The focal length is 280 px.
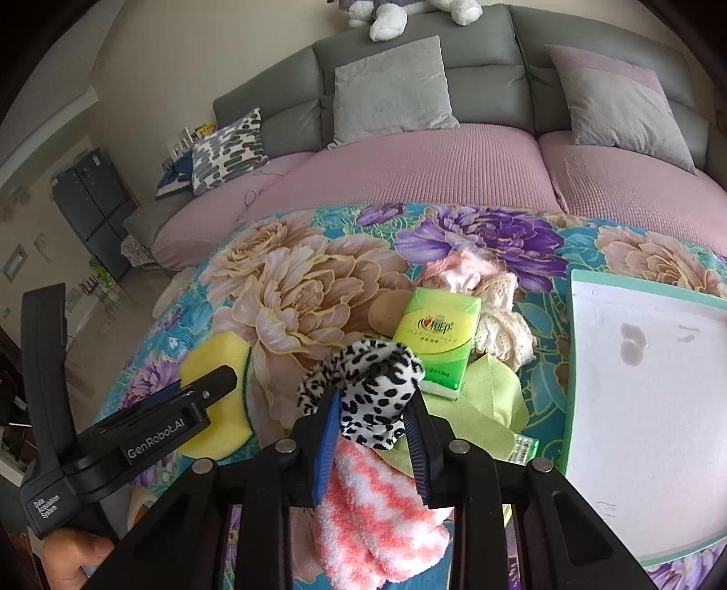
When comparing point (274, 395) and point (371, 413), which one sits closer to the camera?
point (371, 413)

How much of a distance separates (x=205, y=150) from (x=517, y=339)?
4.588 feet

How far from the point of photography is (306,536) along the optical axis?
0.157m

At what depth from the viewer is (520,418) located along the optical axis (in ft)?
0.545

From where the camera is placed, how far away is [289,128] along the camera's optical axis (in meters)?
0.951

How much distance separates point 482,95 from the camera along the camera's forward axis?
591 millimetres

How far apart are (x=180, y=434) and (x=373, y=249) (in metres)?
0.292

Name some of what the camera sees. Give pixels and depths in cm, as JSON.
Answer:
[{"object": "pink-and-white fuzzy sock", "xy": [377, 508], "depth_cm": 11.6}, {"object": "pink cloth", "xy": [481, 265], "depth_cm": 19.6}, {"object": "green tissue pack", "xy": [434, 336], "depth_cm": 16.0}, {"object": "lime green cloth", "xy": [491, 395], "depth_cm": 15.3}, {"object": "leopard-print cloth", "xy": [368, 368], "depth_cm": 11.7}, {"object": "sponge", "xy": [218, 354], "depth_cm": 19.2}]

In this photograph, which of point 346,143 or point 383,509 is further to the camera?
point 346,143

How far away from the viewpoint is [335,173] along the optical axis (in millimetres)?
581

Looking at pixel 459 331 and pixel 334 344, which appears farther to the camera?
pixel 334 344

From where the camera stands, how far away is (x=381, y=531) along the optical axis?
10.7 centimetres

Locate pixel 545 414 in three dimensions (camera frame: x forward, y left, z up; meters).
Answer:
(0.165, -0.129, -0.068)

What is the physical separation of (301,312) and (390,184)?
307mm

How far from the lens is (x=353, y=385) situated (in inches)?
4.52

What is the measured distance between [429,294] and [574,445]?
0.152 metres

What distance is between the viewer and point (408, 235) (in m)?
0.339

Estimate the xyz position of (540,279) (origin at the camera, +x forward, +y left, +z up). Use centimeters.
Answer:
(23.6, -17.0, 4.0)
